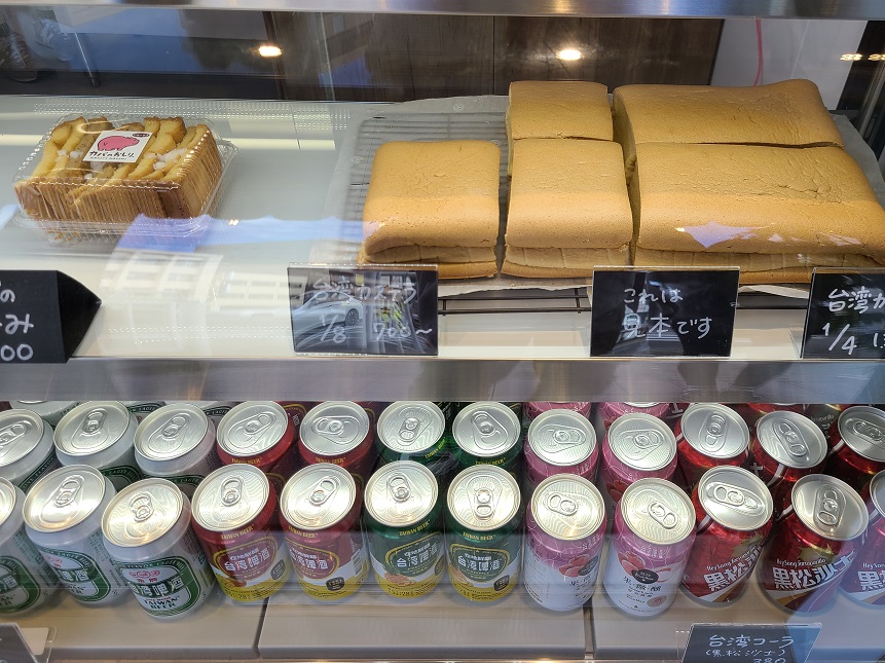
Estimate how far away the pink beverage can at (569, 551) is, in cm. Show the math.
Edge pixels: (569, 473), (560, 612)
Real size ≈ 11.7 cm
Apparent size = sqrt((569 - 560)^2 + (612 - 473)^2) = 139 px
Focal length ≈ 780 px
Distance from the camera = focal length * real size / apparent size = 780 * 11.7 / 139 = 65.7 cm
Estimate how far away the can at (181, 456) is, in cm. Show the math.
Edge pixels: (187, 403), (188, 497)
Real size ≈ 8.5 cm
Apparent size = sqrt((188 - 187)^2 + (497 - 403)^2) = 94 px
Distance from the camera = focal length * real size / apparent size = 780 * 8.5 / 94 = 70.5 cm
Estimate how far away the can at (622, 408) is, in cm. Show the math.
Edge pixels: (596, 418), (666, 415)
Real size ≈ 6.8 cm
Apparent size = sqrt((666 - 596)^2 + (418 - 415)^2) = 70 px
Distance from the camera = focal length * real size / apparent size = 780 * 6.8 / 70 = 75.8 cm
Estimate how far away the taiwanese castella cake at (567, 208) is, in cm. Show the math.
Edge pixels: (569, 138), (570, 278)
Real size ≈ 10.9 cm
Apparent size = sqrt((570 - 569)^2 + (278 - 138)^2) = 140 px
Distance from the camera = focal length * real size / apparent size = 780 * 10.9 / 140 = 60.7 cm
